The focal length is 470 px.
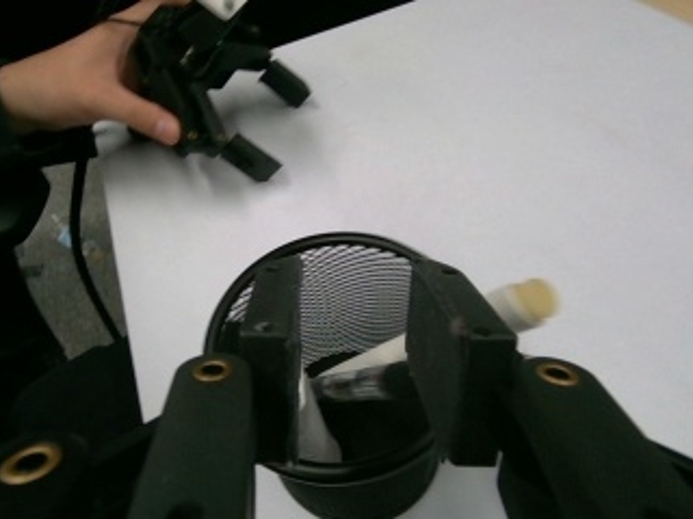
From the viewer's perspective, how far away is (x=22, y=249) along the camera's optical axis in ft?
3.918

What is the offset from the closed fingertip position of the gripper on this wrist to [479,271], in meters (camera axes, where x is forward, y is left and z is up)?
(0.173, -0.078, -0.001)

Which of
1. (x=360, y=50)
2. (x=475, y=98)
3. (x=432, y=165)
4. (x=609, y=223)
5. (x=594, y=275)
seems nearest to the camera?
(x=594, y=275)

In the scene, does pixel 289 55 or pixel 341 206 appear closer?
pixel 341 206

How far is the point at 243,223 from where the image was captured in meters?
0.326

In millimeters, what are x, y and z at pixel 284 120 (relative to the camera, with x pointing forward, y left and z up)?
(395, 53, 118)

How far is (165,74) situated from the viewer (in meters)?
0.293

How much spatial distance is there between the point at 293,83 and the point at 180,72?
0.105 meters

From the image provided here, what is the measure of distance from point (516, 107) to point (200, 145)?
0.792ft

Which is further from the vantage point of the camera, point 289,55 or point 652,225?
point 289,55

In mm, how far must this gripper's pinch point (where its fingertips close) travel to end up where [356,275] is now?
79

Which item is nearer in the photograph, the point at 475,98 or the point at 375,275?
the point at 375,275

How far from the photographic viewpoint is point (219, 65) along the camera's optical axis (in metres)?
0.343

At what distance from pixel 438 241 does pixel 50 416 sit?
0.977 feet

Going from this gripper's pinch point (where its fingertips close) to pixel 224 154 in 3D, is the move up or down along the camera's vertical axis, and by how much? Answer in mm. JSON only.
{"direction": "up", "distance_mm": 79}

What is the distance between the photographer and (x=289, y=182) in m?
0.348

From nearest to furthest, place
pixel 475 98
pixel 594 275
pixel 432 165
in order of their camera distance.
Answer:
pixel 594 275
pixel 432 165
pixel 475 98

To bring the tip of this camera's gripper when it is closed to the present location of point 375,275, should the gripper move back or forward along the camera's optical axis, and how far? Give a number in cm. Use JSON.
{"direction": "forward", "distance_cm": 7.6}

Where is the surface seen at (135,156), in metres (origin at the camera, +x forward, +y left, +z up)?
(0.383, 0.178, 0.087)

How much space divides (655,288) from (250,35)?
1.070 feet

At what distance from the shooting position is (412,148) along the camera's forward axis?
357 millimetres

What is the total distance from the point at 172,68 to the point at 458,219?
8.26 inches

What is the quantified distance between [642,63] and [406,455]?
39.9 centimetres

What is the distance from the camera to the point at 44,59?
0.294 m

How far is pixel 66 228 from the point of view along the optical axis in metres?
1.233

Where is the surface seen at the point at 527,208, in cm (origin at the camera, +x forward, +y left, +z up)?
(31.1, -11.5, 3.3)

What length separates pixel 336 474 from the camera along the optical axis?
13.5 centimetres
